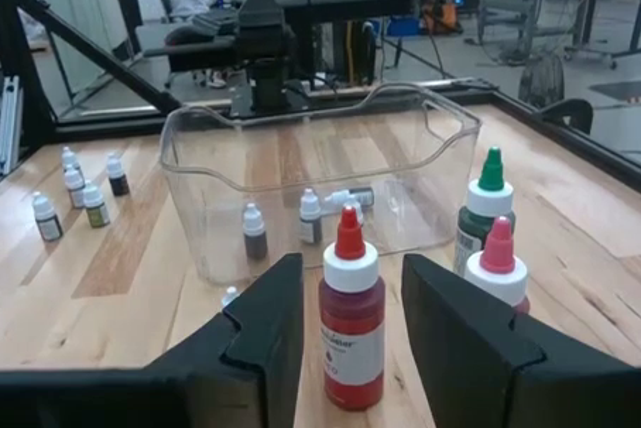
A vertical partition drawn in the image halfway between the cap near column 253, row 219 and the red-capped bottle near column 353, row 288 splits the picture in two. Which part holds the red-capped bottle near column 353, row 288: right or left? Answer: Right
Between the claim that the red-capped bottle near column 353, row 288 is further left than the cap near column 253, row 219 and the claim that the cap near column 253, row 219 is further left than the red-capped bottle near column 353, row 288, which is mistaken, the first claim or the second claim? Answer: The first claim
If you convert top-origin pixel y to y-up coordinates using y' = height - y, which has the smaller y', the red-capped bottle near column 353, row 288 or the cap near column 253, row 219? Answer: The red-capped bottle
